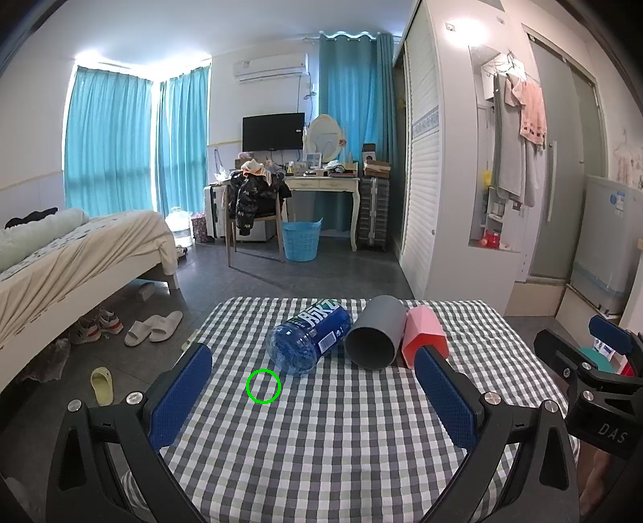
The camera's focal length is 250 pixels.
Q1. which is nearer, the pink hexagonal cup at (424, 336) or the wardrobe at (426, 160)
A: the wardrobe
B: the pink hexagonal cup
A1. B: the pink hexagonal cup

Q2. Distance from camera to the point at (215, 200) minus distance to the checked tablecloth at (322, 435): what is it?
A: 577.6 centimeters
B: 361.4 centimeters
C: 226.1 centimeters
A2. C: 226.1 centimeters

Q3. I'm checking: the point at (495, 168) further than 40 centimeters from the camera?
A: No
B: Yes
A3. B: Yes

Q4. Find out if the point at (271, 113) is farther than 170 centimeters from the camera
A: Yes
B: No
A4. A: Yes

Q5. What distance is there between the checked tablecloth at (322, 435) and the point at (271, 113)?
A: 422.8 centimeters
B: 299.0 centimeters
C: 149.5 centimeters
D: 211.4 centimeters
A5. B: 299.0 centimeters

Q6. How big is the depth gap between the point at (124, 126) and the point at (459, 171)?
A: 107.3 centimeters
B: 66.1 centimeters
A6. A: 107.3 centimeters

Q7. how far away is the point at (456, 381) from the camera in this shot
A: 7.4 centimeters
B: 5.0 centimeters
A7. A: 7.4 centimeters

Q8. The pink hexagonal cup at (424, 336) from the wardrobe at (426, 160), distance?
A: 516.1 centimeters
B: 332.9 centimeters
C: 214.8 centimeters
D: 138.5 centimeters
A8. D: 138.5 centimeters

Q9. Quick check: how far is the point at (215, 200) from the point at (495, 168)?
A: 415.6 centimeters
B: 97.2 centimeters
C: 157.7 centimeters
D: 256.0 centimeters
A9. D: 256.0 centimeters

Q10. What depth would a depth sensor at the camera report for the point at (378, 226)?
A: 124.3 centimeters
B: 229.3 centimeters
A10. B: 229.3 centimeters

